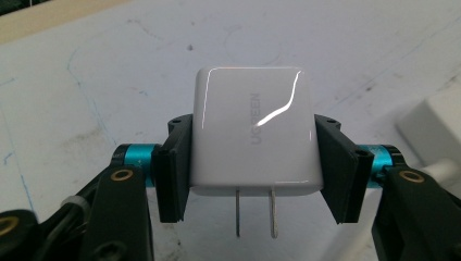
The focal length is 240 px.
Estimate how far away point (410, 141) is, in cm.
15.7
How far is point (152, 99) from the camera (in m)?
0.177
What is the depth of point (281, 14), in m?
0.230
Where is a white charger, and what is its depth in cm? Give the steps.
Location: (254, 153)
Endpoints: (191, 152), (318, 152)
Span in pixels = 318 - 191 = 127 px
True span ≈ 4.9 cm
Distance = focal length · true span / span in pixels = 240 · 4.9 / 127 = 9.3 cm
